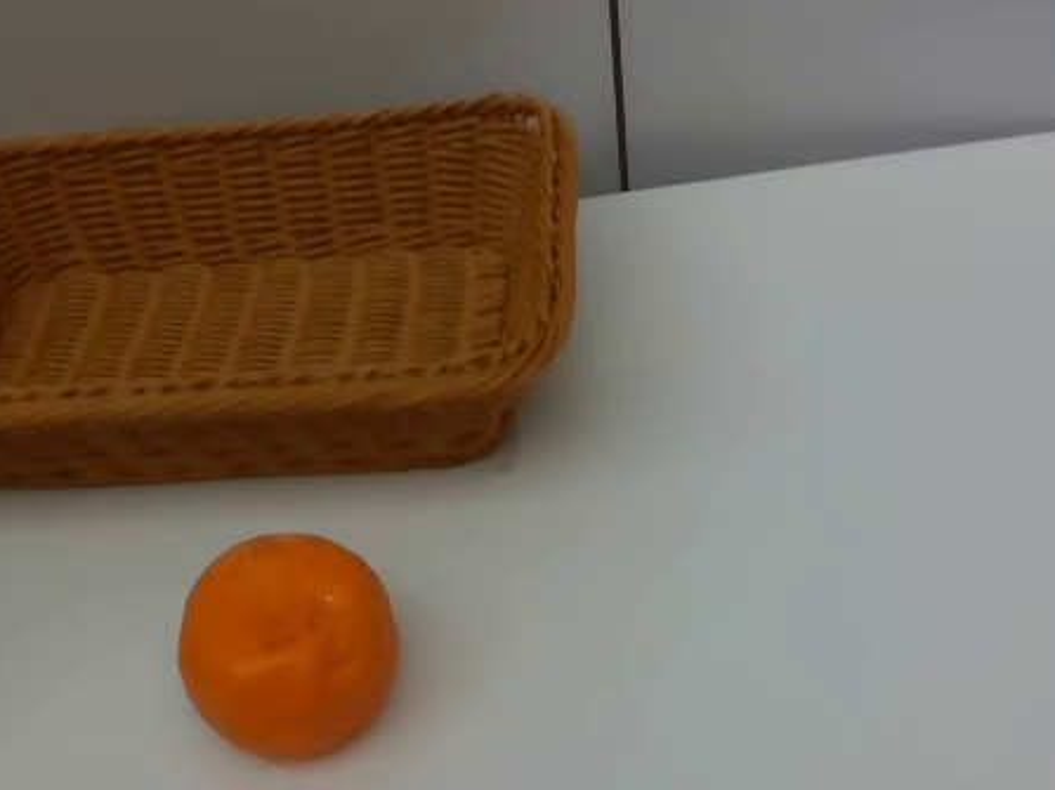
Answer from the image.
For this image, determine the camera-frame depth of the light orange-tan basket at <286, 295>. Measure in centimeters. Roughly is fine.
About 65 centimeters.

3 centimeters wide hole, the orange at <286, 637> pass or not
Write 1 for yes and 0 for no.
0

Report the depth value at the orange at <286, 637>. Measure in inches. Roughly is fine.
About 18 inches.

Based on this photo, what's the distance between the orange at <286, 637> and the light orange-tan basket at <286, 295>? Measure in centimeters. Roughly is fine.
About 25 centimeters.

